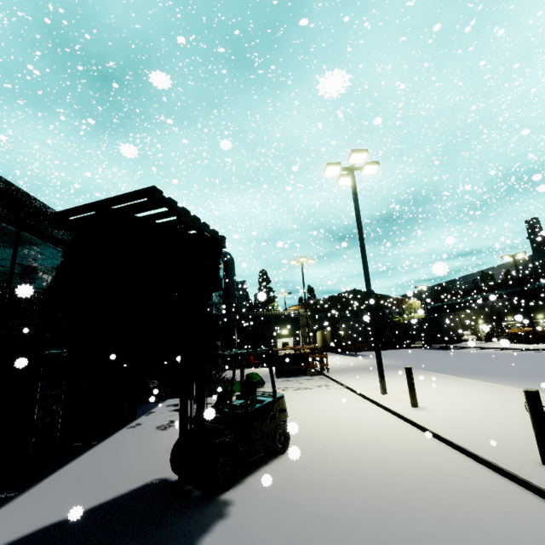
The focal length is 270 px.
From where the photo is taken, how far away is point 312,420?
27.0 feet

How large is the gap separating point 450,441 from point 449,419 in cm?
155

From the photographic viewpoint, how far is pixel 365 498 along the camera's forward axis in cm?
414

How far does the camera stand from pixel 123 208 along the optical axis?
12.0 feet

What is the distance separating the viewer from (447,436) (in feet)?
19.5

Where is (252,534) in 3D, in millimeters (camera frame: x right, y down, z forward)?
(-259, 3395, 3533)

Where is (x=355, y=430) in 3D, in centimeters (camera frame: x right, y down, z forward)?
(217, 412, 711)

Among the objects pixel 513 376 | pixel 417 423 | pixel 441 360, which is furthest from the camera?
pixel 441 360

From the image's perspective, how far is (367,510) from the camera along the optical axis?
12.7 ft

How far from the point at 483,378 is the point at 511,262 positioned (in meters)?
34.5

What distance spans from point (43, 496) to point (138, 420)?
484 centimetres

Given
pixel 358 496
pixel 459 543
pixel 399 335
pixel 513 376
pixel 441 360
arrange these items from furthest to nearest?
pixel 399 335 > pixel 441 360 > pixel 513 376 > pixel 358 496 > pixel 459 543

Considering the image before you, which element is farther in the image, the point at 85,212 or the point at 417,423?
the point at 417,423

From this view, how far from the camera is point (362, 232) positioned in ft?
38.8

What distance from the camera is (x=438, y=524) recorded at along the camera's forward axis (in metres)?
3.49

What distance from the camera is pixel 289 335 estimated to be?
86.4ft

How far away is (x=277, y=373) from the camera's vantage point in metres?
18.0

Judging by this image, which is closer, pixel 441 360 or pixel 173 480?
pixel 173 480

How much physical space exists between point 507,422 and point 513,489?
10.3ft

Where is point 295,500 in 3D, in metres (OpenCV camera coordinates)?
(0.36, 3.51, 4.20)

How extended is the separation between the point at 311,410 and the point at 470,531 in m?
6.22

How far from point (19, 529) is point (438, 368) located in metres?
20.6

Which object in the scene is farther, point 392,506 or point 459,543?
point 392,506
